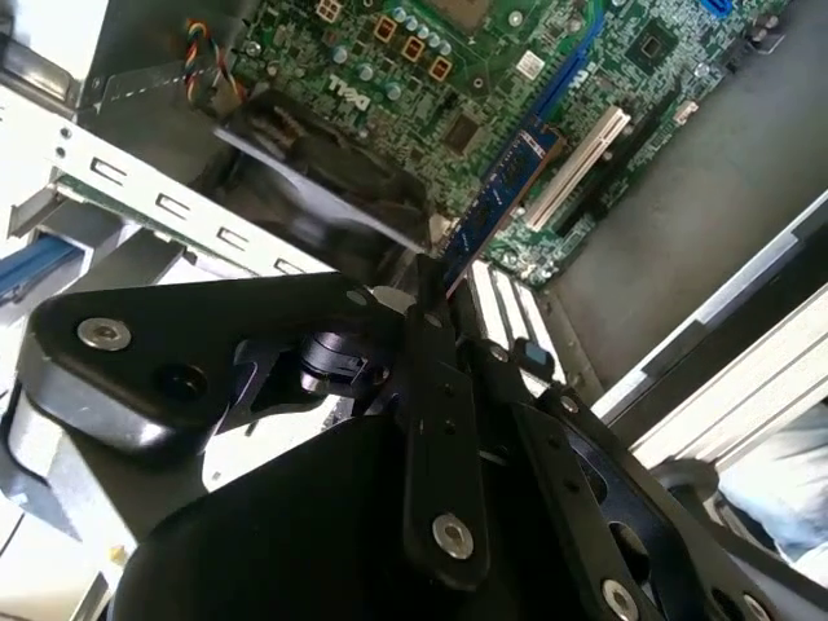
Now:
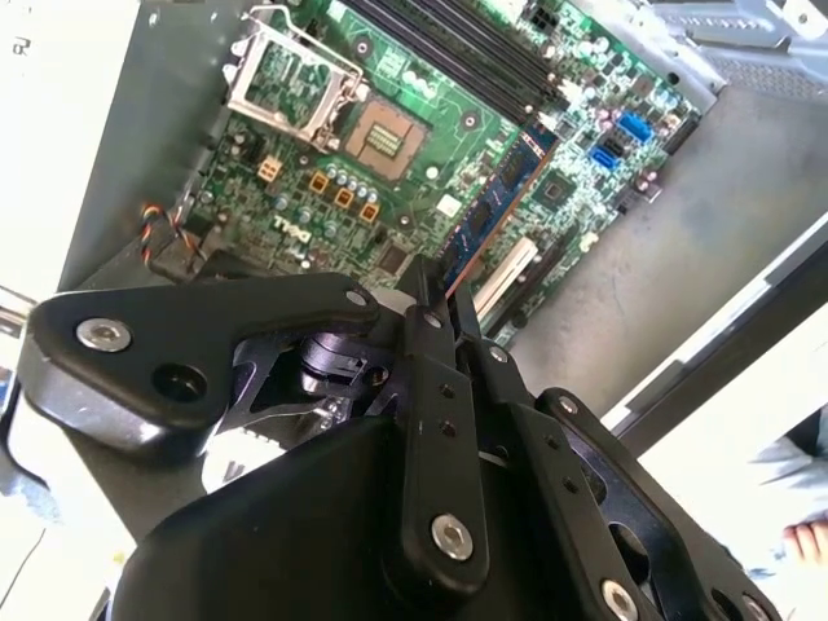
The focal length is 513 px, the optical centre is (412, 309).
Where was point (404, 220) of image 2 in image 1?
[477, 83]
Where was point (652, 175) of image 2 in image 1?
[772, 20]
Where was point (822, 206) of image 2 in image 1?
out of view
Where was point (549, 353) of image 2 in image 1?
[641, 238]
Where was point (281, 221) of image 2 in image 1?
[337, 83]
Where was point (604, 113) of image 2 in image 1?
out of view
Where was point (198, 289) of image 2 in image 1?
on the gripper
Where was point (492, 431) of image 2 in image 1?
on the gripper
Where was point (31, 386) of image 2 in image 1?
on the gripper
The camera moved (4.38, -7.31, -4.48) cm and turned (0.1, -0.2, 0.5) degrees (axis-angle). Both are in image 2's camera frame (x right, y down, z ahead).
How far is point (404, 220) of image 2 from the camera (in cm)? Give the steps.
In image 1: (477, 83)
Lens distortion: small
Corrected for the turn = (477, 83) rotated by (-0.1, 0.2, -0.5) degrees = (477, 83)
Shift in y = 83 − 220 = -137 px
Pixels from centre = 83 − 309 = -226 px
Depth = (focal length × move down − pixels from centre × move ahead) / shift = (513 × (-7.31) − (-226) × (-4.48)) / (-137) = (-3750.03 − 1012.48) / (-137) = -4762.51 / (-137) = 34.8 cm
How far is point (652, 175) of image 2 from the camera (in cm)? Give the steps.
In image 1: (772, 20)
Lens distortion: small
Corrected for the turn = (772, 20) rotated by (-0.1, 0.2, -0.5) degrees = (772, 17)
Shift in y = 17 − 175 = -158 px
Pixels from centre = 17 − 309 = -292 px
Depth = (focal length × move down − pixels from centre × move ahead) / shift = (513 × (-7.31) − (-292) × (-4.48)) / (-158) = (-3750.03 − 1308.16) / (-158) = -5058.19 / (-158) = 32.0 cm
